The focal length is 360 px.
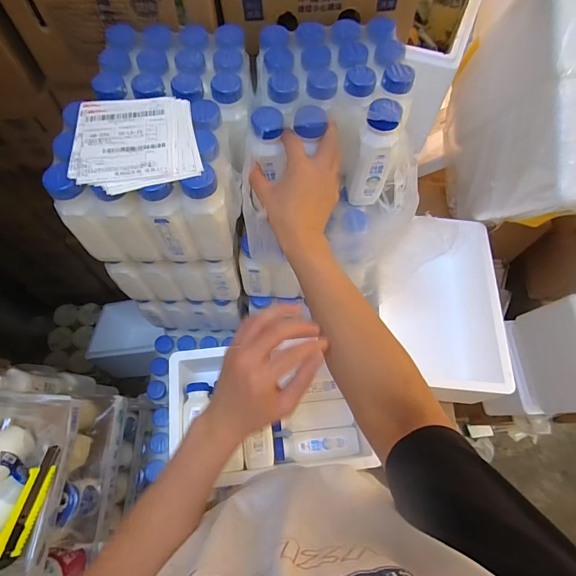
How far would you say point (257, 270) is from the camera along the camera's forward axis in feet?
1.83

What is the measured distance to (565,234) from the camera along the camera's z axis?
901 millimetres

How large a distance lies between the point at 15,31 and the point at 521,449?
1.77 meters

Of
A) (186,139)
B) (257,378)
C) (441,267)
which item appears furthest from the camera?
(441,267)

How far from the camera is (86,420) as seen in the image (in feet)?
2.00

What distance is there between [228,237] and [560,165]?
0.45 meters

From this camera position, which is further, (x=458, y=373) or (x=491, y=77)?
(x=458, y=373)

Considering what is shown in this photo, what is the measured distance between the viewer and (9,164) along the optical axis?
0.71m

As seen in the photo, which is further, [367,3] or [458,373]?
[458,373]

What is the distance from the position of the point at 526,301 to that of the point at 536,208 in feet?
1.94

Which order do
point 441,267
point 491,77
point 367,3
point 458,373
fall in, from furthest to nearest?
1. point 441,267
2. point 458,373
3. point 491,77
4. point 367,3

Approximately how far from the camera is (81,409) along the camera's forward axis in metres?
0.59

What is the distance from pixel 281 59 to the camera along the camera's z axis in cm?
47.9

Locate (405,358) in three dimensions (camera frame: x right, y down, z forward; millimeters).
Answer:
(117, 70, 361)

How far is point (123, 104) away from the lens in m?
0.42

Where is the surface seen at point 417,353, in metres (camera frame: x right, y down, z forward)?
(0.296, 0.152, 0.835)

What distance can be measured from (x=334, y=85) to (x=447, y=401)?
590 millimetres

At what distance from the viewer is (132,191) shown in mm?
388

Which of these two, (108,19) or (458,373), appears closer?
(108,19)

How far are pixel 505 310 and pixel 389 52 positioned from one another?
0.84 m

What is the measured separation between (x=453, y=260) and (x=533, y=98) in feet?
1.14

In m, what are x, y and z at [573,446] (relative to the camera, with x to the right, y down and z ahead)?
(1.075, 0.599, 1.379)

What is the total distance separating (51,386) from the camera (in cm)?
71.3
